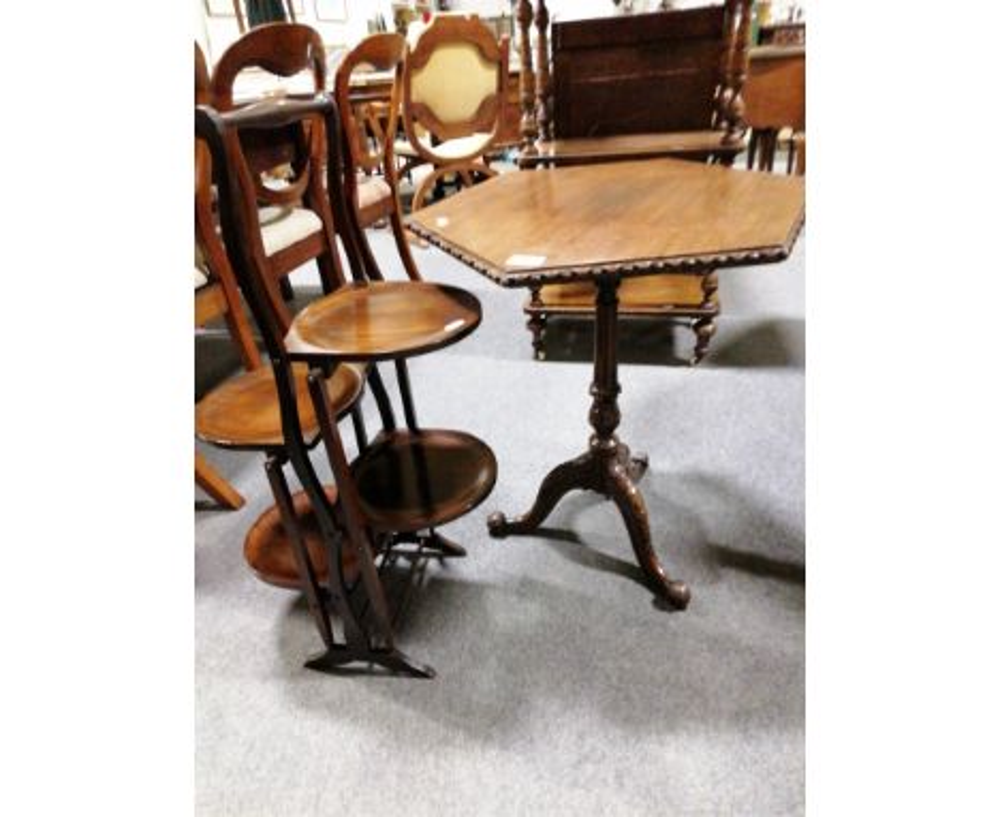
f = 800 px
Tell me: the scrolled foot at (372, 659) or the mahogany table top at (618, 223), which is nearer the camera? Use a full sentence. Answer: Looking at the scrolled foot at (372, 659) and the mahogany table top at (618, 223), what sits nearer the lens is the mahogany table top.
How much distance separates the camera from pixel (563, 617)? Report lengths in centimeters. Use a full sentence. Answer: Pixel (563, 617) has a depth from the camera of 165.1 cm.
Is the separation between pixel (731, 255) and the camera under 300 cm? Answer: Yes
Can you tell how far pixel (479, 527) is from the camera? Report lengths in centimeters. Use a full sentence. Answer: Pixel (479, 527) appears at a camera distance of 193.4 cm.
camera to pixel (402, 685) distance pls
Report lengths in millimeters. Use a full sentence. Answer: Pixel (402, 685) lies at roughly 1545 mm from the camera.
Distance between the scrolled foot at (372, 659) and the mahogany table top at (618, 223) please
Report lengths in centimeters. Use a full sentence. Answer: The distance from the scrolled foot at (372, 659) to the mahogany table top at (618, 223) is 94.6 cm.
